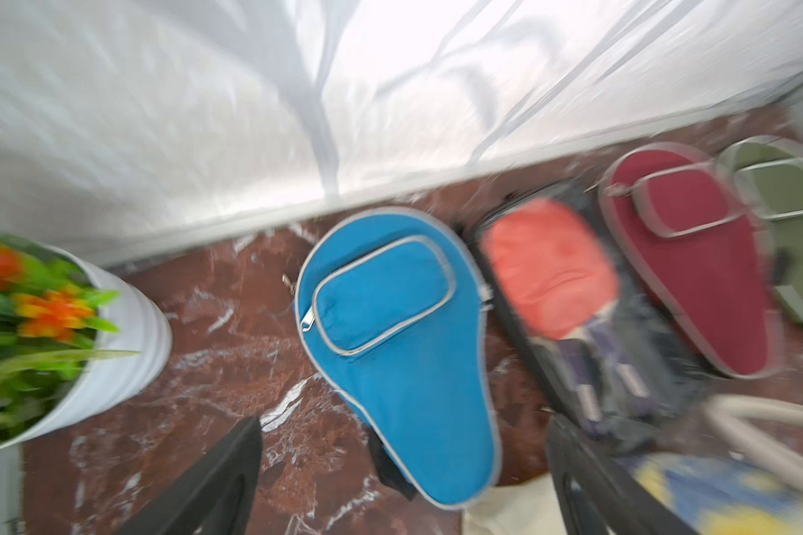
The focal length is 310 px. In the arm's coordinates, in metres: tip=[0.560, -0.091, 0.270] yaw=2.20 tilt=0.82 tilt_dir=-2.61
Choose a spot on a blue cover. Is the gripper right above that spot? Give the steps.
Blue cover: pixel (392, 281)
Where the gripper would land: (379, 394)
Offset right in the picture ≈ 0.011 m
Offset up in the picture ≈ 0.106 m
Picture right, in the arm's axes = (cos(yaw), sin(yaw)) = (cos(2.20), sin(2.20)) = (-0.589, 0.808)
Picture up, in the arm's axes = (-sin(yaw), cos(yaw)) = (-0.808, -0.589)
Move = offset right × picture right + offset up × picture up = 0.011 × (-0.589, 0.808) + 0.106 × (-0.808, -0.589) = (-0.092, -0.054) m
New position = tip + move = (0.560, -0.091) + (-0.092, -0.054) = (0.468, -0.145) m
Distance to move = √((-0.092)² + (-0.054)²) = 0.107 m
Lined up (within 0.02 m)? 0.107 ≥ 0.02, so no
